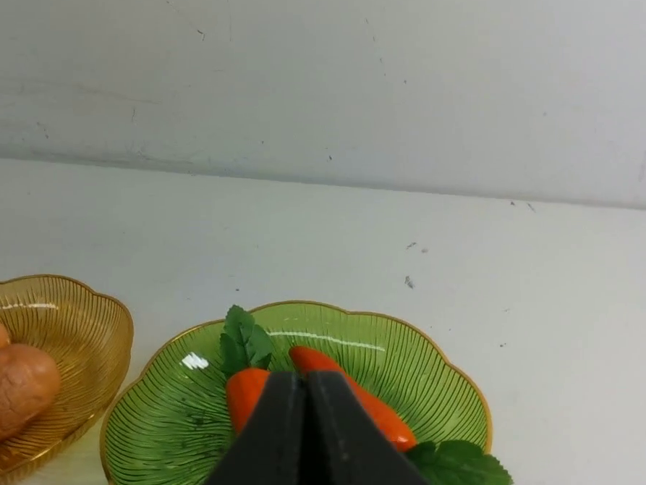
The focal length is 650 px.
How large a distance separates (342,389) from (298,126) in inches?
27.79

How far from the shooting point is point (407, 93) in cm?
73.9

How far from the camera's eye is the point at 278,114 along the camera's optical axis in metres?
0.788

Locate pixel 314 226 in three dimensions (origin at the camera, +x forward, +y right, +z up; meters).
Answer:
(0.734, -0.010, 0.018)

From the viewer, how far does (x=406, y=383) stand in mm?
491

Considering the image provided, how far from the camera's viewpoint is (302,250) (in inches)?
27.09

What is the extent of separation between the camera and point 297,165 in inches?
32.34

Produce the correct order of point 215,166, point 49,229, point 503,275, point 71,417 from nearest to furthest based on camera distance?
1. point 71,417
2. point 503,275
3. point 49,229
4. point 215,166

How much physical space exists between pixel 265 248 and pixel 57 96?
37.3 cm

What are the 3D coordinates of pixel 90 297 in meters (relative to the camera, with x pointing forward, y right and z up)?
(0.555, -0.201, -0.047)

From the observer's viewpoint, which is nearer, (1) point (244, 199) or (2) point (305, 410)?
(2) point (305, 410)

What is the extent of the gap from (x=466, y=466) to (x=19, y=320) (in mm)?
399

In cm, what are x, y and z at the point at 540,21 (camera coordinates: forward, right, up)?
(66.7, 21.4, 21.8)

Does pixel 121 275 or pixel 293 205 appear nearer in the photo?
pixel 121 275

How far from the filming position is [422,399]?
47.7 centimetres

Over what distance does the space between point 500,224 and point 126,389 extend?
45.0 cm

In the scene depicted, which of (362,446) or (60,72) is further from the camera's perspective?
(60,72)

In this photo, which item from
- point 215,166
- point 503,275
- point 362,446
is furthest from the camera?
point 215,166

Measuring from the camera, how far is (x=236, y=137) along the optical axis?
2.684 feet

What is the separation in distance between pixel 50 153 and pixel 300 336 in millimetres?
558

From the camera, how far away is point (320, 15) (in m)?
0.708

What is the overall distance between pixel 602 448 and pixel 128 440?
12.74 inches

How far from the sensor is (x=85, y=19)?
764mm
